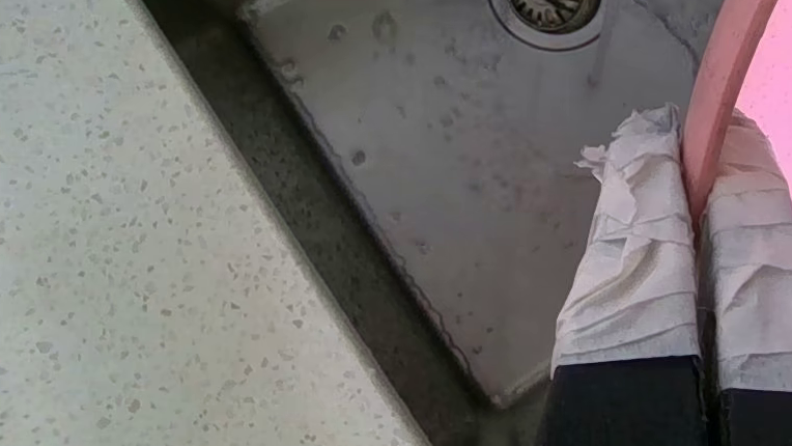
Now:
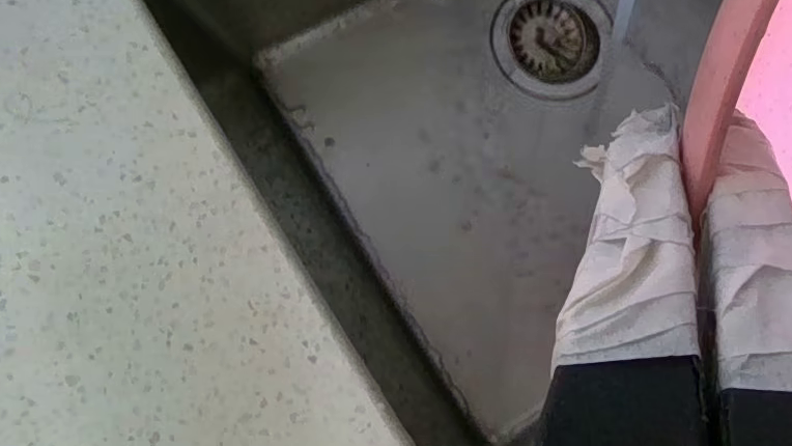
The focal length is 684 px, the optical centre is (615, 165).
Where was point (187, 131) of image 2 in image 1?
[156, 83]
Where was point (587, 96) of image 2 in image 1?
[589, 47]
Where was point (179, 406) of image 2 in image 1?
[159, 373]
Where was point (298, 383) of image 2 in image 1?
[283, 348]
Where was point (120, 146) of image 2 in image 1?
[85, 100]
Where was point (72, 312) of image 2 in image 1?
[40, 277]
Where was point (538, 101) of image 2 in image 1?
[539, 51]
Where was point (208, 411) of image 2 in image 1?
[190, 378]
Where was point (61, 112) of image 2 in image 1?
[19, 64]
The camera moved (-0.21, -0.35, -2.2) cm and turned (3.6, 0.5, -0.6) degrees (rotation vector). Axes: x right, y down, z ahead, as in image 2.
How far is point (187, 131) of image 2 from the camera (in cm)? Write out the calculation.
Same point in image 1: (156, 83)
Lens distortion: small
With the camera's turn undone = (156, 83) rotated by (-3.6, -0.5, 0.6) degrees = (151, 121)
Shift in x = 151 - 187 = -36 px
Pixels from centre = 151 - 615 = -464 px
Depth = (focal length · move right - pixels from centre · move ahead) / shift = (684 · (-0.21) - (-464) · (-2.2)) / (-36) = (-143.64 - 1020.8) / (-36) = -1164.44 / (-36) = 32.3 cm
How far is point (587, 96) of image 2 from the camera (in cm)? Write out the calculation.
Same point in image 1: (589, 47)
Lens distortion: small
With the camera's turn undone = (589, 47) rotated by (-3.6, -0.5, 0.6) degrees = (584, 91)
Shift in y = 91 - 96 = -5 px, too small to triangulate
Estimated depth ≈ 59.9 cm
